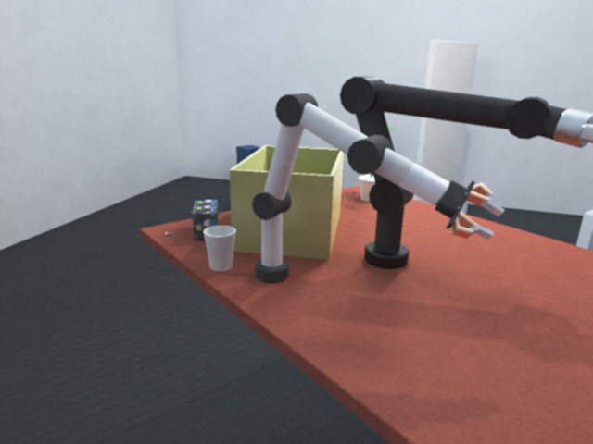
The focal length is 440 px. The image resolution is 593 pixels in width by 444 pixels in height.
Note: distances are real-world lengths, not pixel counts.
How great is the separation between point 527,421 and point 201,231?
0.89 m

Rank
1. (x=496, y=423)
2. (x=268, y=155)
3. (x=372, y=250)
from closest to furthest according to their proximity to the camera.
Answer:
(x=496, y=423) < (x=372, y=250) < (x=268, y=155)

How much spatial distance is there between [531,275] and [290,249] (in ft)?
1.95

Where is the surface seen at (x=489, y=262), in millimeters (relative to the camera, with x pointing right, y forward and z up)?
(499, 1142, -104)

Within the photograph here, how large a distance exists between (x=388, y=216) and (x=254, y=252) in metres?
0.36

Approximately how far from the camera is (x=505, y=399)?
0.67 meters

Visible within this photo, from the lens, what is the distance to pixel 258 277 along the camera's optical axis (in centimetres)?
100.8

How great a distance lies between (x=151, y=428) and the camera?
1.62m

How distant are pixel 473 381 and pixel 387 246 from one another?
43.9cm

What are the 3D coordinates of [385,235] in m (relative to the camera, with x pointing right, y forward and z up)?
(0.219, 1.084, -0.033)

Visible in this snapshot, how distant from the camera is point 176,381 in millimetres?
1869

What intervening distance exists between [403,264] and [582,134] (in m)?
0.46

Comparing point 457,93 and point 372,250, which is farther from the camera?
point 372,250

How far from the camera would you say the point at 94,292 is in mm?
2578

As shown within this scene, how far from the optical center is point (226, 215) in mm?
1452

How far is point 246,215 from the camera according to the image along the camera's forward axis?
1.14 m

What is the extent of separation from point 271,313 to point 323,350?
0.15 meters

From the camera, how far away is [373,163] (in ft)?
2.47

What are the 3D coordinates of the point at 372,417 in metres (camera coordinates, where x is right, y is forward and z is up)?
(0.109, 0.637, -0.282)

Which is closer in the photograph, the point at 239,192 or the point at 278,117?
the point at 278,117

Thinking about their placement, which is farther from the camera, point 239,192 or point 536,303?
point 239,192

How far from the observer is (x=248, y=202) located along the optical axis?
3.686 ft

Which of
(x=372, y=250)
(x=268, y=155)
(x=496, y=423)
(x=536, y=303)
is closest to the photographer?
(x=496, y=423)
